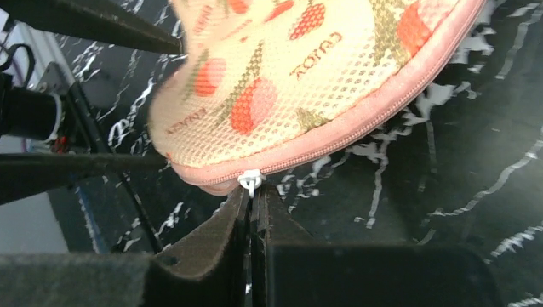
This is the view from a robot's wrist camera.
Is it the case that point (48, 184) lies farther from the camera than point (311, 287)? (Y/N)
Y

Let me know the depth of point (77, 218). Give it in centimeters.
42.5 cm

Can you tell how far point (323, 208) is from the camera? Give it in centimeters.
24.5 cm

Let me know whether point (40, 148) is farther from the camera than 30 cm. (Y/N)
Y

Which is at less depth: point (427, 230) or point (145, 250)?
point (427, 230)

